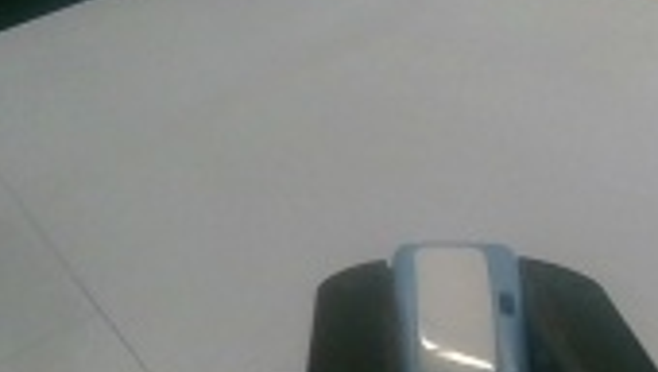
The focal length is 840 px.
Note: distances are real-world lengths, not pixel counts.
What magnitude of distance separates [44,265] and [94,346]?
50mm

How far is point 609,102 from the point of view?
0.336m

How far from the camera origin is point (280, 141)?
0.345m

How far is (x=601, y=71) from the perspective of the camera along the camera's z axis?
13.98 inches

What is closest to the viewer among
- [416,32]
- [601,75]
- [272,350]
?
[272,350]

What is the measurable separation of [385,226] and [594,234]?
70mm

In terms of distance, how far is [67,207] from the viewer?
1.076 feet

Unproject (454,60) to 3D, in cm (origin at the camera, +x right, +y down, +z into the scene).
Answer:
(5.6, -5.5, 38.0)

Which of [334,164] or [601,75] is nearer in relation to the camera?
[334,164]

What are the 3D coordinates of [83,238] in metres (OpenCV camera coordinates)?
(-0.088, 0.020, 0.310)

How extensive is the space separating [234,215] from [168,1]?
0.666 ft

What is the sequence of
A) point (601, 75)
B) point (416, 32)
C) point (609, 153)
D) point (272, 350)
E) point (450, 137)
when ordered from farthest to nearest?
point (416, 32) → point (601, 75) → point (450, 137) → point (609, 153) → point (272, 350)

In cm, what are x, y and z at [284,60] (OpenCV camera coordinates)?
(-2.0, -5.7, 40.1)

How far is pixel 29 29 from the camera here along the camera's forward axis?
468mm

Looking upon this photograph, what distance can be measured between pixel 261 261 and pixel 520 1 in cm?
21.0

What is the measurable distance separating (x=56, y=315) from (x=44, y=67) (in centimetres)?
18.7

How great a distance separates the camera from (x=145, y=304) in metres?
0.276

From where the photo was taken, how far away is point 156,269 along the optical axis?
0.290 meters

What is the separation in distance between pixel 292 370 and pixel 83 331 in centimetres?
7.3

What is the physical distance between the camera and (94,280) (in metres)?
0.290

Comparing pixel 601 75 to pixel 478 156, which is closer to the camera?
pixel 478 156

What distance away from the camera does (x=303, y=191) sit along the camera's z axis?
315mm
